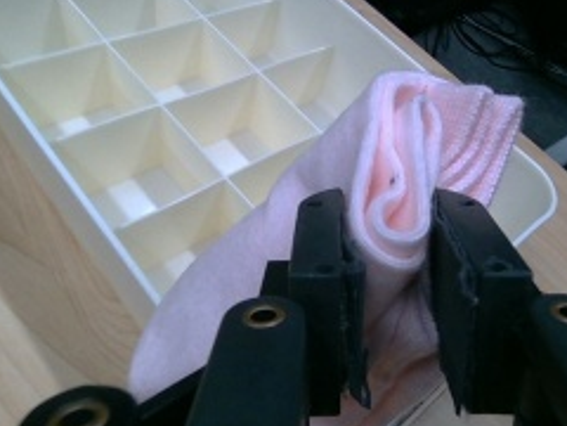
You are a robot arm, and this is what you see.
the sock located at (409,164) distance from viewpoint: 9.2 cm.
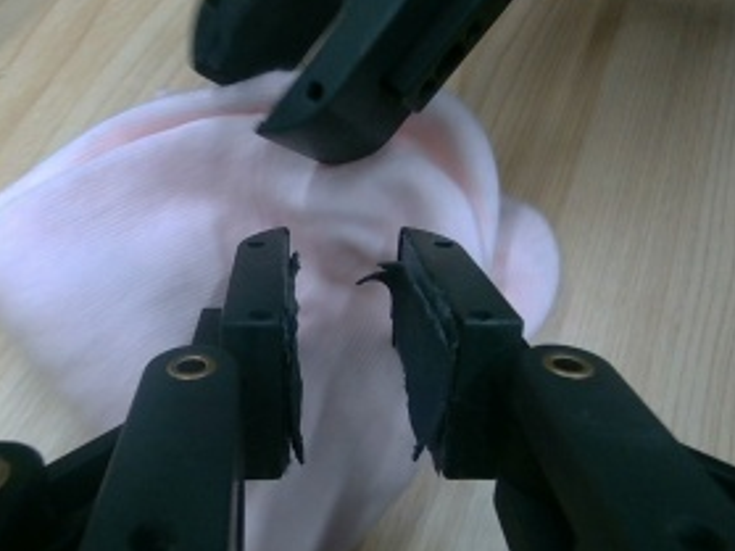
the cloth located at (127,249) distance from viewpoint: 9.8 cm.
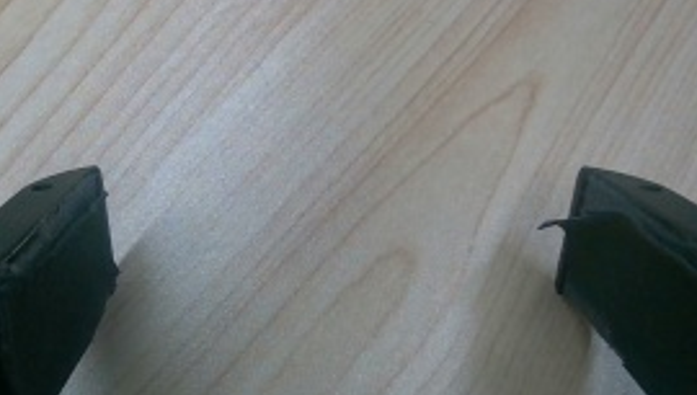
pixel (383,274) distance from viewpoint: 10.3 cm.
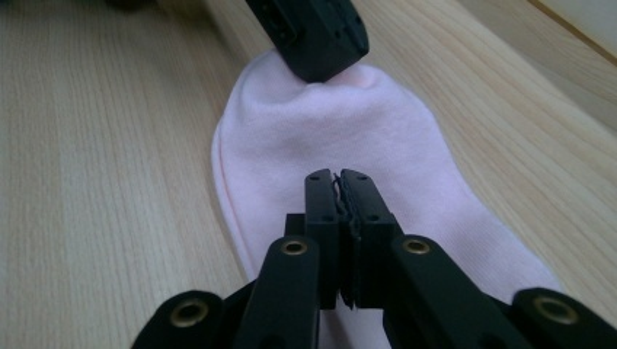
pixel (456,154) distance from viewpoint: 13.1 cm.
